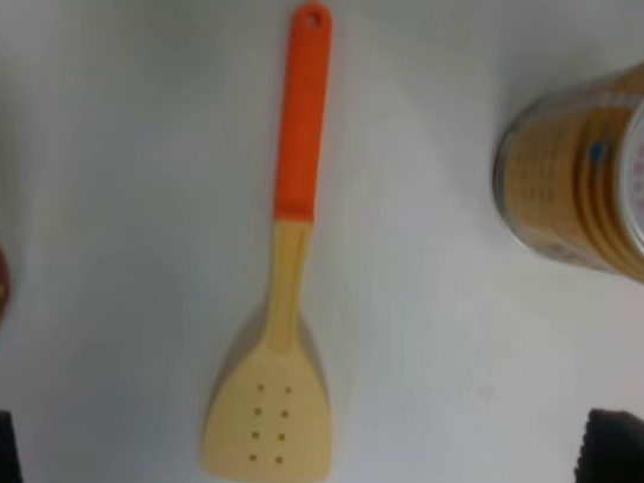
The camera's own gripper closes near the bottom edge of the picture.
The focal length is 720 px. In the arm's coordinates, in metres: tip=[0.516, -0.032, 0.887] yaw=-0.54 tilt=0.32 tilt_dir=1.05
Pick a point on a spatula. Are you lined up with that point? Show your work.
Spatula: at (287, 296)
Where the gripper would land: (283, 342)
Error right in the picture ≈ 0.002 m
Error up in the picture ≈ 0.016 m
Picture right, in the arm's axes = (cos(yaw), sin(yaw)) = (cos(-0.54), sin(-0.54)) = (0.858, -0.514)
Picture up, in the arm's axes = (-sin(yaw), cos(yaw)) = (0.514, 0.858)
Move = error right * picture right + error up * picture up = 0.002 * (0.858, -0.514) + 0.016 * (0.514, 0.858) = (0.010, 0.013) m
New position = tip + move = (0.516, -0.032) + (0.010, 0.013) = (0.526, -0.019) m
Length of the move = sqrt(0.010^2 + 0.013^2) = 0.016 m
Lined up (within 0.02 m)? 0.016 < 0.02, so yes
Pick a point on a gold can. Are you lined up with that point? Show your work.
Gold can: at (596, 177)
Where the gripper would land: (283, 342)
Error right in the picture ≈ 0.076 m
Error up in the picture ≈ 0.052 m
Picture right, in the arm's axes = (cos(yaw), sin(yaw)) = (cos(-0.54), sin(-0.54)) = (0.858, -0.514)
Picture up, in the arm's axes = (-sin(yaw), cos(yaw)) = (0.514, 0.858)
Move = error right * picture right + error up * picture up = 0.076 * (0.858, -0.514) + 0.052 * (0.514, 0.858) = (0.092, 0.006) m
New position = tip + move = (0.516, -0.032) + (0.092, 0.006) = (0.608, -0.026) m
Length of the move = sqrt(0.092^2 + 0.006^2) = 0.092 m
Lined up (within 0.02 m)? 0.092 >= 0.02, so no
